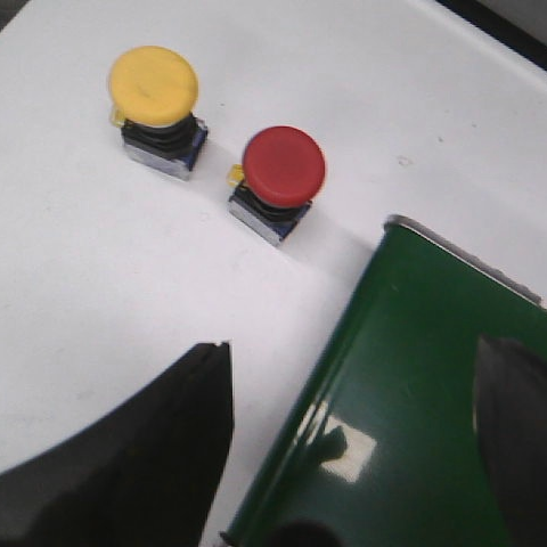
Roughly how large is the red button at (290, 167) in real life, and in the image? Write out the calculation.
Actual size: about 3.7 cm
Endpoints: (243, 167), (324, 167)
Size in the image = 324 - 243 = 81 px
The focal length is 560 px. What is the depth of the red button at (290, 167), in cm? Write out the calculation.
Distance from the camera = focal length * actual size / size in the image = 560 * 3.7 / 81 = 25.6 cm
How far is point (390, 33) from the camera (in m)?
0.373
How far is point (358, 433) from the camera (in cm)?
23.7
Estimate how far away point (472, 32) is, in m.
0.387
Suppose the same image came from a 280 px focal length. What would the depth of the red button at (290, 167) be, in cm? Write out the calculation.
Distance from the camera = focal length * actual size / size in the image = 280 * 3.7 / 81 = 12.8 cm
